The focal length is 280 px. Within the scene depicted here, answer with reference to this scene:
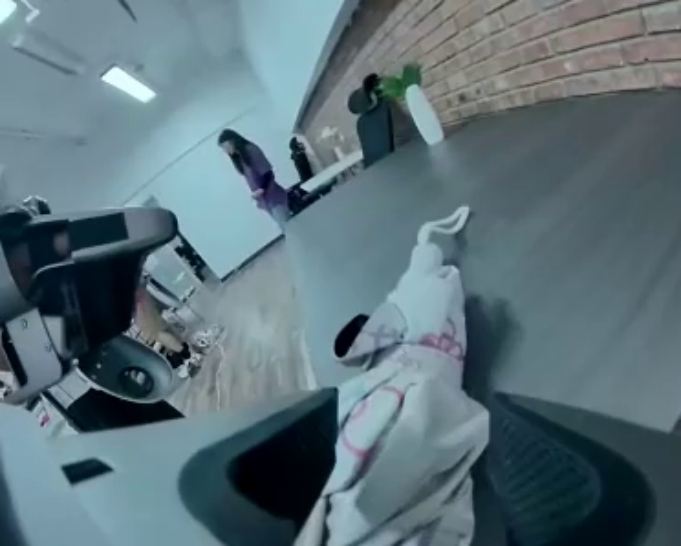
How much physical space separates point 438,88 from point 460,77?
154 millimetres

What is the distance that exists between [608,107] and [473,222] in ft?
1.43

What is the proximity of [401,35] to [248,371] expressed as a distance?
88.76 inches

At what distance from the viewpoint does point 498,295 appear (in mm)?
207

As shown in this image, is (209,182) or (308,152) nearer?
(308,152)

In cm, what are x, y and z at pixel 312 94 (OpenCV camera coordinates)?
(-33.8, -169.4, 241.5)

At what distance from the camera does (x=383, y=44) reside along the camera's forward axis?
3.416 feet

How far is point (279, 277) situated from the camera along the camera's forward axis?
10.985 ft

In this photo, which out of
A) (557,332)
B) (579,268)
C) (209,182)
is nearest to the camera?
(557,332)

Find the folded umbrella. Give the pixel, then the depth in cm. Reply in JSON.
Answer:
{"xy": [398, 429], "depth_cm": 11.4}

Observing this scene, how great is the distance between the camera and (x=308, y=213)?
1.04 m

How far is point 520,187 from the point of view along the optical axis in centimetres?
30.9

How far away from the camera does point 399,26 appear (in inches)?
34.05

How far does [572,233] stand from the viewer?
0.20 metres

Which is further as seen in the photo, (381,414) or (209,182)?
(209,182)

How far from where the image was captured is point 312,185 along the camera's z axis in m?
1.91

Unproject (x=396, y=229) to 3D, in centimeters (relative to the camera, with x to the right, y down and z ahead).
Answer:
(8.9, -7.0, 43.8)

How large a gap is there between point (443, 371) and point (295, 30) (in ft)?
6.92
